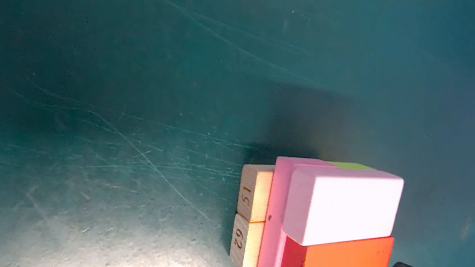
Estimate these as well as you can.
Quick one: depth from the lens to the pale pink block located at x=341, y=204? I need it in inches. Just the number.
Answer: 5.7
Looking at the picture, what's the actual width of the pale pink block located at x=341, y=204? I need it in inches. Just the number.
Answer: 1.2
